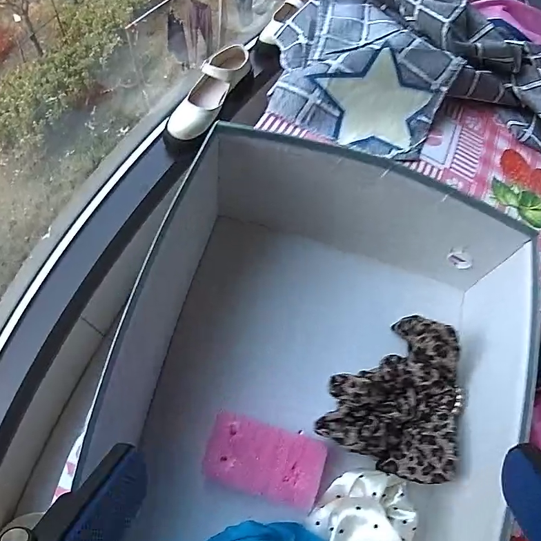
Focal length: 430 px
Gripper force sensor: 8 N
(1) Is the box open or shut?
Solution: The box is open.
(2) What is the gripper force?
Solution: 8 N
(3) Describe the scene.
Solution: An open box holding a few soft items, including scrunchies and a pink sponge, sits beside a window. Pale shoes rest along the window ledge, and a checked cloth with a star lies behind the box. Greenery is visible outside, and dark blue gripper tips show at the lower edges.
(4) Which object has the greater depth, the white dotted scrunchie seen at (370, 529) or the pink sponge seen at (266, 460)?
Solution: That would be the pink sponge.
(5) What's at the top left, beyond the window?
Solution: There are plants and bare ground outside.
